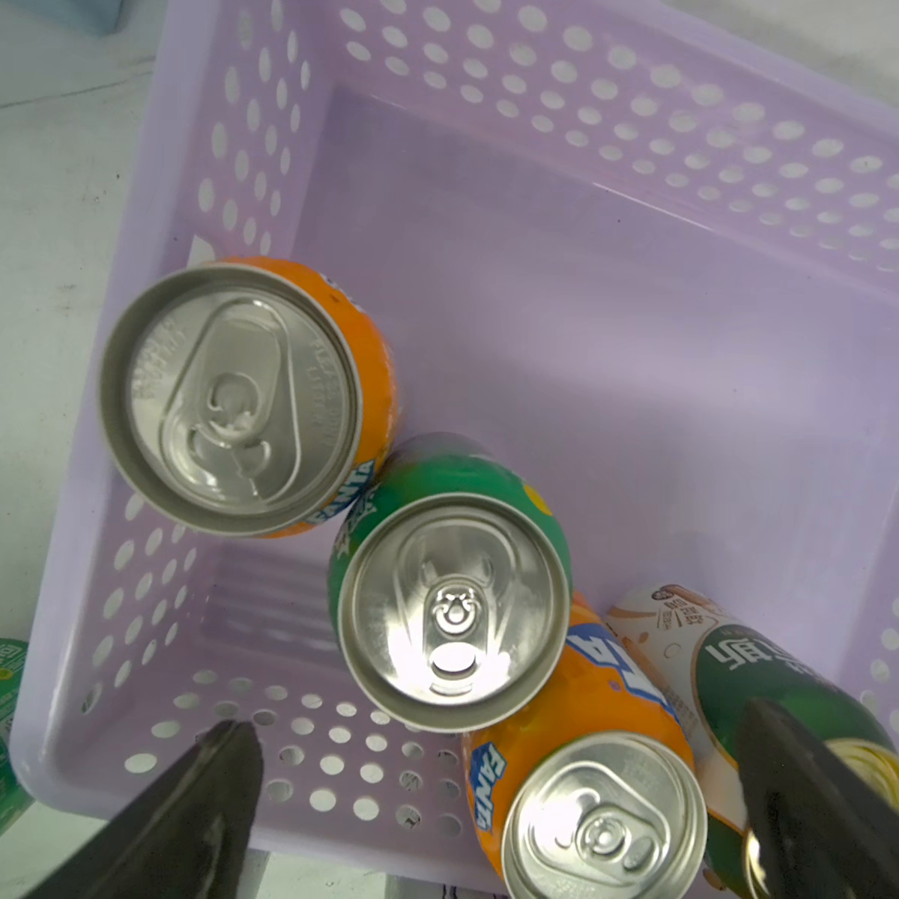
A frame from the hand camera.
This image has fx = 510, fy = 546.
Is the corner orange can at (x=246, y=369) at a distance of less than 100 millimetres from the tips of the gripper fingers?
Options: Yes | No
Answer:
Yes
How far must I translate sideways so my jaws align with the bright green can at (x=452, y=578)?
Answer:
left 4 millimetres
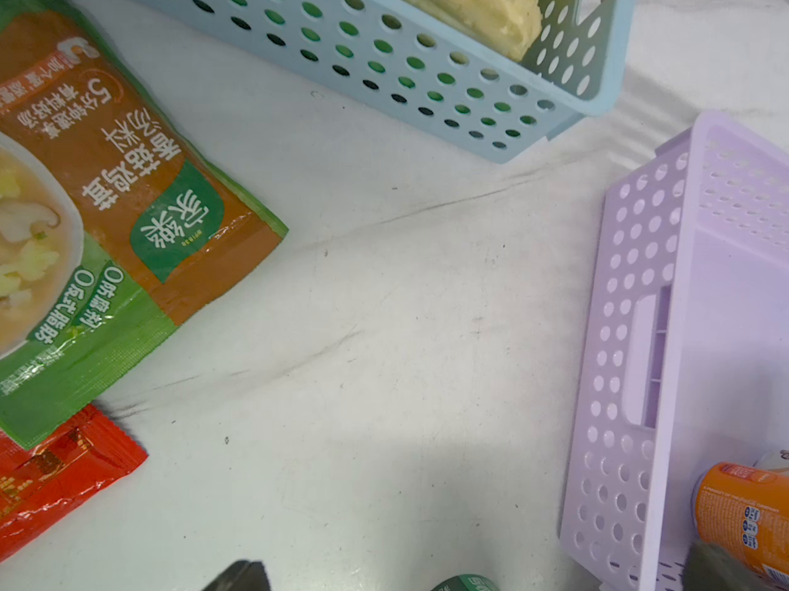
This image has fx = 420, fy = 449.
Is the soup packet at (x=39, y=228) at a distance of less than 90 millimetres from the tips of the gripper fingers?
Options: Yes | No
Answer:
No
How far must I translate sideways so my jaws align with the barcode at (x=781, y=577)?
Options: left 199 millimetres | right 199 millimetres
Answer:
right 199 millimetres
